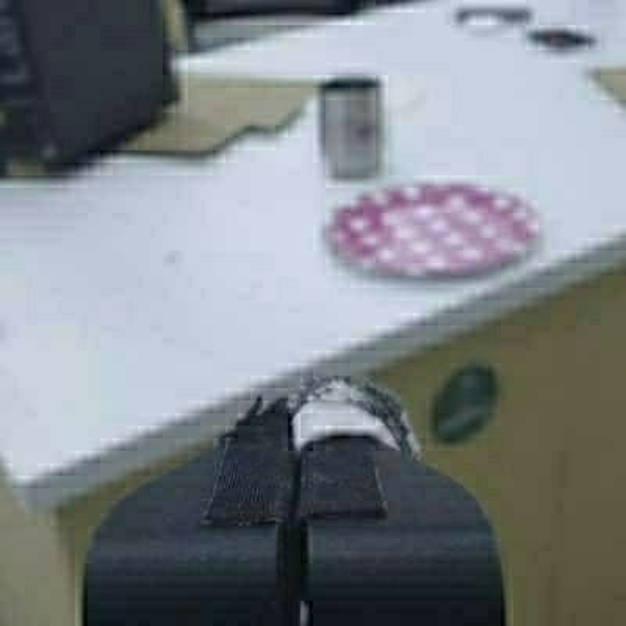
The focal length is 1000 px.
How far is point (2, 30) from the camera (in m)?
1.128
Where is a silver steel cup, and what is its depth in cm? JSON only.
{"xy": [351, 100], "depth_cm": 112.5}
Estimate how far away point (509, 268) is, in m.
0.983
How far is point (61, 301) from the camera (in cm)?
96.2
